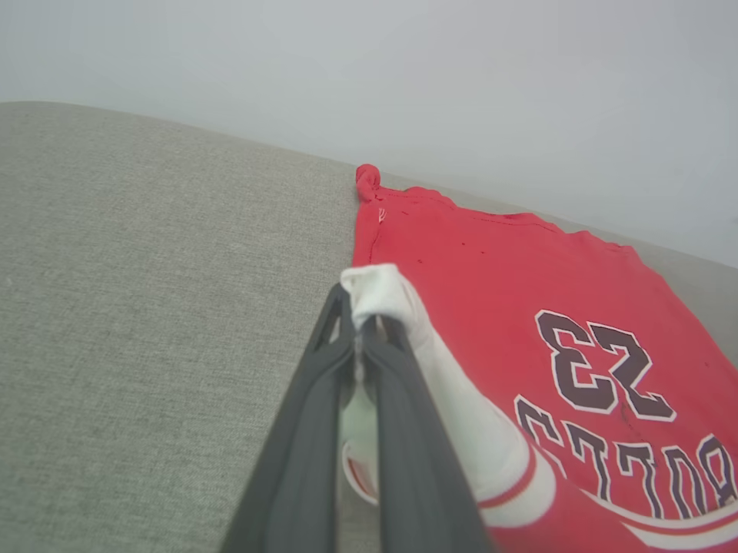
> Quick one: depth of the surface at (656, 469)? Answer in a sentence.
The depth is 9 inches.
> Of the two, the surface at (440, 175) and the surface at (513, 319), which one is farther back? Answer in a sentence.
It's the surface at (440, 175).
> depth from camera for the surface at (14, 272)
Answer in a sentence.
It's 8 inches away.
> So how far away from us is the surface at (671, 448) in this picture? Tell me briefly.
Close to 9 inches.
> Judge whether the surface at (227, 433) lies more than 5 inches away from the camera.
yes
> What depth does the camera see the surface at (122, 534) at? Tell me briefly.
Looks like 6 inches.
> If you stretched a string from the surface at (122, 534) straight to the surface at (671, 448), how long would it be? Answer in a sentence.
It comes to 12 inches.
